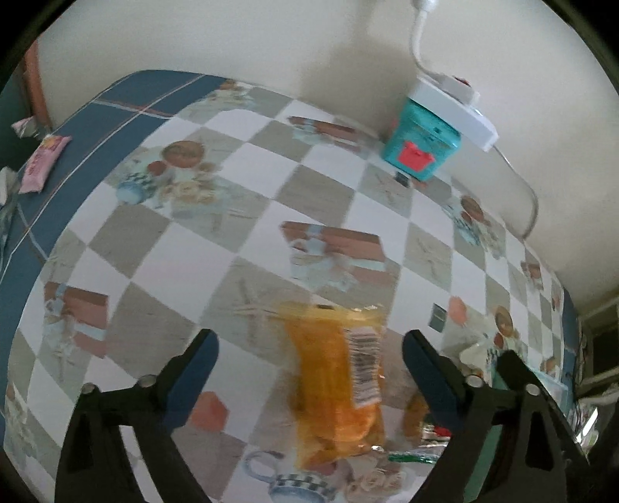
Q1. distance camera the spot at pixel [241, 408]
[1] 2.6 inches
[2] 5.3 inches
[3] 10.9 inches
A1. 2

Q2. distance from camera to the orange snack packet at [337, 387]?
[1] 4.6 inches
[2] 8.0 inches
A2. 1

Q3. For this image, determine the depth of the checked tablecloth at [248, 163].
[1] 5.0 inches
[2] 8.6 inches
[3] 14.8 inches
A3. 2

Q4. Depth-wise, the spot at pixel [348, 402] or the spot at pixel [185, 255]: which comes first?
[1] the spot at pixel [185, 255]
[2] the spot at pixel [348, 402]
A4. 2

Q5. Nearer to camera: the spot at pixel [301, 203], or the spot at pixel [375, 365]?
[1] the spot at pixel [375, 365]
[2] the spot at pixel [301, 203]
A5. 1

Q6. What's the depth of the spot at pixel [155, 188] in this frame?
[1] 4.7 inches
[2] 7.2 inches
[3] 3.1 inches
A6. 2

